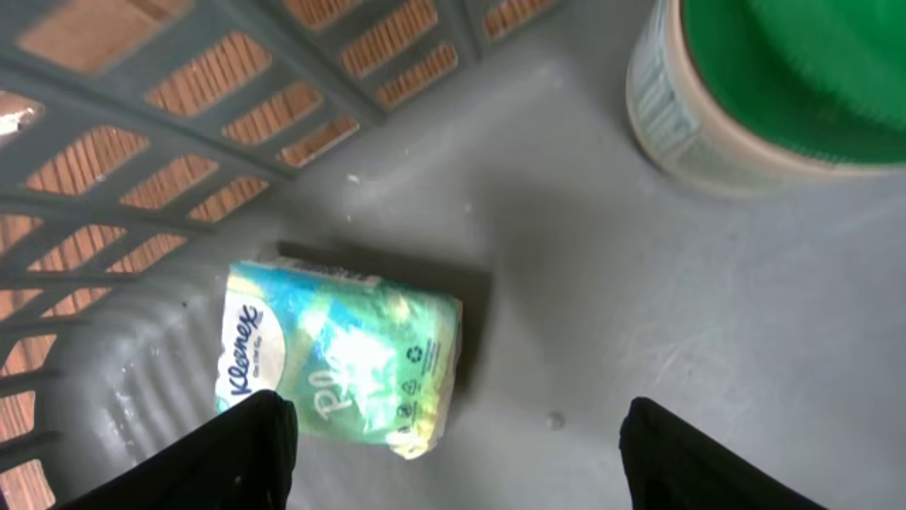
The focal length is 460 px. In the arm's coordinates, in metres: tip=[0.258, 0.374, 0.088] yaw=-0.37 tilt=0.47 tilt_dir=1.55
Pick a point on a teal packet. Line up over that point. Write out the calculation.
Teal packet: pixel (341, 339)
Where the gripper would land: (486, 351)
Offset right in the picture ≈ -0.039 m
Offset up in the picture ≈ 0.010 m
Picture right, in the arm's axes = (cos(yaw), sin(yaw)) = (cos(-0.37), sin(-0.37)) = (0.932, -0.362)
Picture up, in the arm's axes = (-sin(yaw), cos(yaw)) = (0.362, 0.932)
Move = offset right × picture right + offset up × picture up = -0.039 × (0.932, -0.362) + 0.010 × (0.362, 0.932) = (-0.033, 0.023) m
Target = tip + move = (0.258, 0.374) + (-0.033, 0.023) = (0.225, 0.397) m
Length of the move = √((-0.033)² + 0.023²) = 0.040 m
Lined up already (within 0.02 m)? 0.040 ≥ 0.02, so no
